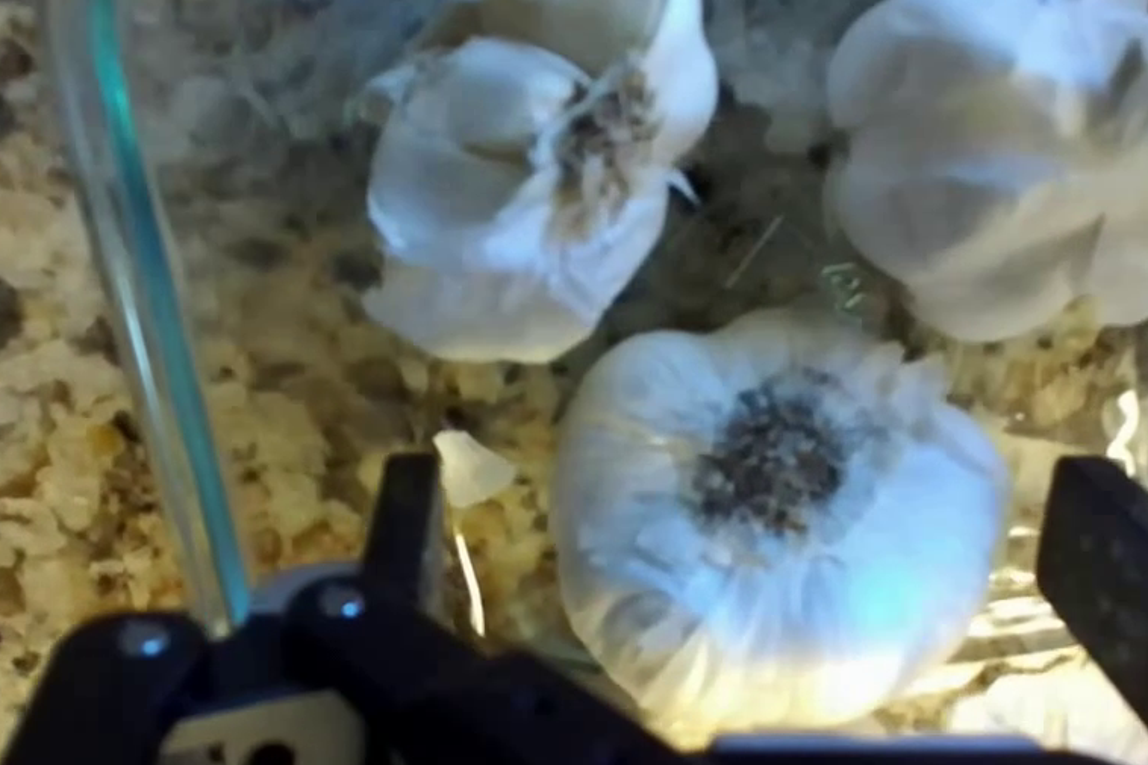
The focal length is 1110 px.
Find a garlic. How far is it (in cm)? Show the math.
Pixel: (780, 483)
Edge pixels: (554, 534), (1005, 506)
Size in pixels = sqrt((1005 - 554)**2 + (534 - 506)**2) = 452 px
Actual size ~ 6.1 cm
Depth = focal length * actual size / size in pixels = 1110 * 6.1 / 452 = 15.0 cm
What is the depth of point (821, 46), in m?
0.168
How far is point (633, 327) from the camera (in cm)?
18.1
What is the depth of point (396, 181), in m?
0.142
